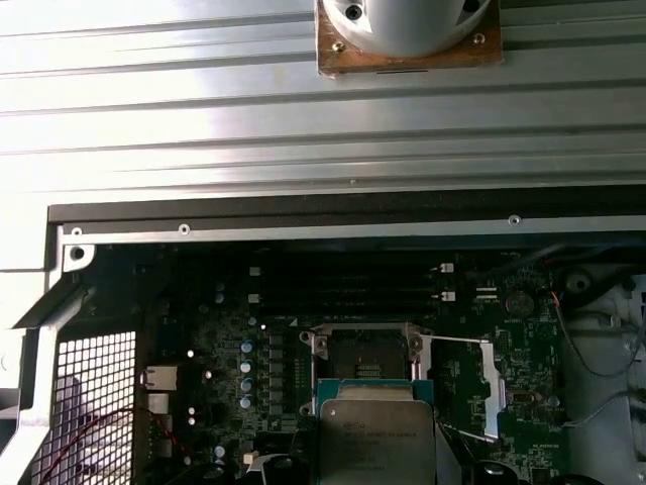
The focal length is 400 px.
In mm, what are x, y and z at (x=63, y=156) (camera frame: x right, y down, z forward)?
(-238, -83, 364)

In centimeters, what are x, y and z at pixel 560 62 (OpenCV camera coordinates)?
(20.0, -15.5, 33.5)

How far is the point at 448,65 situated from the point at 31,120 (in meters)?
0.38

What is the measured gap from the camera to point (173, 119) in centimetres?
35.8

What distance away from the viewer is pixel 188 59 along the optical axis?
0.36 metres

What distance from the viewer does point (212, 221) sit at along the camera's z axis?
171 millimetres

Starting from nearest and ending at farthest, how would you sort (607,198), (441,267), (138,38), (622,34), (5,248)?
1. (607,198)
2. (5,248)
3. (441,267)
4. (622,34)
5. (138,38)

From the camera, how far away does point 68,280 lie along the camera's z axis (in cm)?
18.6

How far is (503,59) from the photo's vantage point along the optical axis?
1.114 ft

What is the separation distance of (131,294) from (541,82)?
1.168 feet

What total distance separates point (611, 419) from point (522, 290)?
0.381ft

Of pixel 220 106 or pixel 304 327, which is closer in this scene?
pixel 304 327

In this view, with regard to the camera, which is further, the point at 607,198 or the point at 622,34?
the point at 622,34

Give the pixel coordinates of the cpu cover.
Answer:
[463,388]

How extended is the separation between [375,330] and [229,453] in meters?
0.14

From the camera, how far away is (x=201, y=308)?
1.043 ft

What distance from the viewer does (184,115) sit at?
35.8 centimetres

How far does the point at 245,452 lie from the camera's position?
0.30 metres
